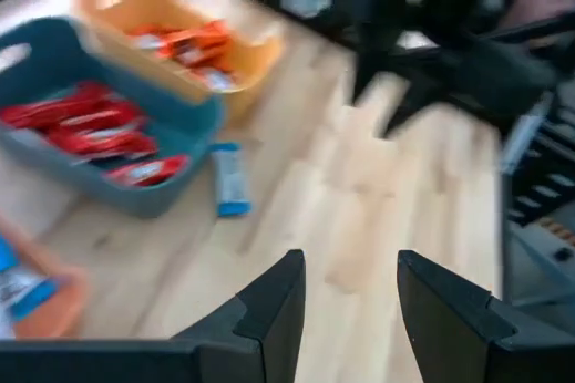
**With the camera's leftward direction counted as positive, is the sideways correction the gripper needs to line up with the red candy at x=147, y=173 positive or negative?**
positive

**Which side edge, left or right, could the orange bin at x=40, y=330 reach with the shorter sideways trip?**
left

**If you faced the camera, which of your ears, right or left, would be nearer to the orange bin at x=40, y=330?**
right

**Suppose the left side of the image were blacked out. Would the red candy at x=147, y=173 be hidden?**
yes

